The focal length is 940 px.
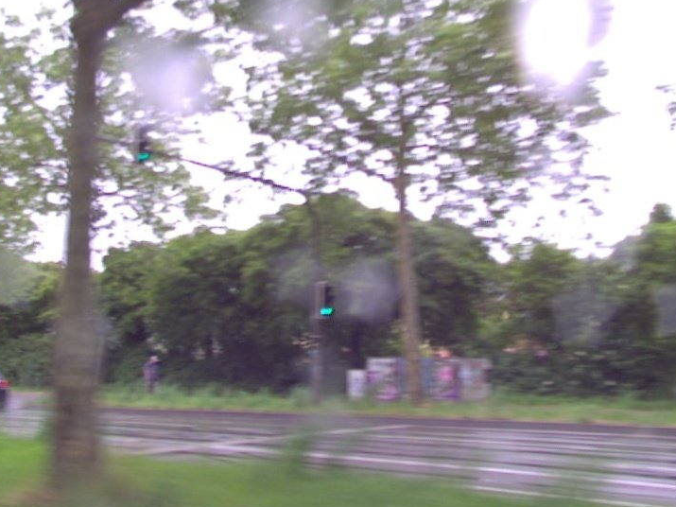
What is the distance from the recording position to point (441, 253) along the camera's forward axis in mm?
30374

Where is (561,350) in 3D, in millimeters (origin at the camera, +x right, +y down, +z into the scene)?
(6690, 2835, 28096)

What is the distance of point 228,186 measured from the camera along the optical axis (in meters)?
21.7

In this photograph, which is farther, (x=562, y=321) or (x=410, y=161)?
(x=562, y=321)

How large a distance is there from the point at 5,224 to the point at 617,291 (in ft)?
65.5

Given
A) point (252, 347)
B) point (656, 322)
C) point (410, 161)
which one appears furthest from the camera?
point (252, 347)

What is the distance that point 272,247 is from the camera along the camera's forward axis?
31.6m

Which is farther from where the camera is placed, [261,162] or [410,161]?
[261,162]

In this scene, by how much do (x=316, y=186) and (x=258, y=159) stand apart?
1661 millimetres

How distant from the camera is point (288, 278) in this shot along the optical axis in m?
31.1

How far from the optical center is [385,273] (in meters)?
28.4

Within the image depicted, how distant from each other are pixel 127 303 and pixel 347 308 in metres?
13.6

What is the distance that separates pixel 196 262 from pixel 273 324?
403cm

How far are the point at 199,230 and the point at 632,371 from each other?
15.3 meters

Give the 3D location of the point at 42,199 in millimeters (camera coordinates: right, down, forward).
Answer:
(-9856, -1739, 31666)

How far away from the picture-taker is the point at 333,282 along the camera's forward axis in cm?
2526

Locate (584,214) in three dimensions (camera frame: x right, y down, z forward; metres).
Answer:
(5.52, -0.84, 21.28)

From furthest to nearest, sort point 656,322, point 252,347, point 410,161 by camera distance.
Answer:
point 252,347
point 656,322
point 410,161

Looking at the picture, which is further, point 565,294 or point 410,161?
point 565,294

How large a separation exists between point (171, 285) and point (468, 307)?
10.3 m

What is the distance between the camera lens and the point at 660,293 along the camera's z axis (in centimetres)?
2451

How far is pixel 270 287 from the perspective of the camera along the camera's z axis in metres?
30.6

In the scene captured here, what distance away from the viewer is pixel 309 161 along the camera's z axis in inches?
1093
